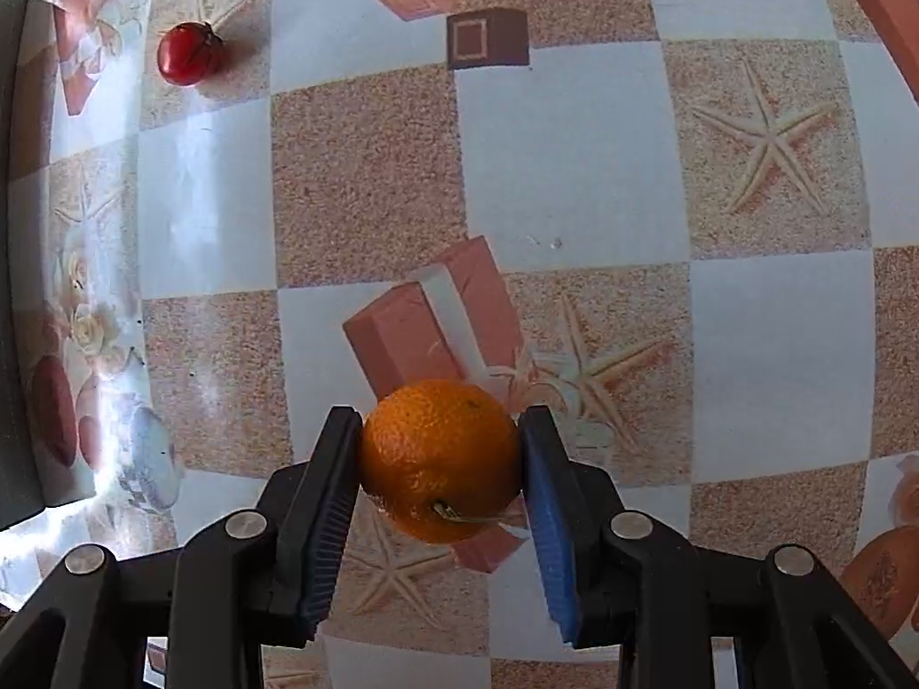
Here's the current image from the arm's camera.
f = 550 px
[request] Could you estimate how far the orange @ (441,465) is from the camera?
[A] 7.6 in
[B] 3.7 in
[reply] B
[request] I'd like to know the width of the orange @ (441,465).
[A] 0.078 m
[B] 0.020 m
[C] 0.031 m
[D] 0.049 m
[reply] C
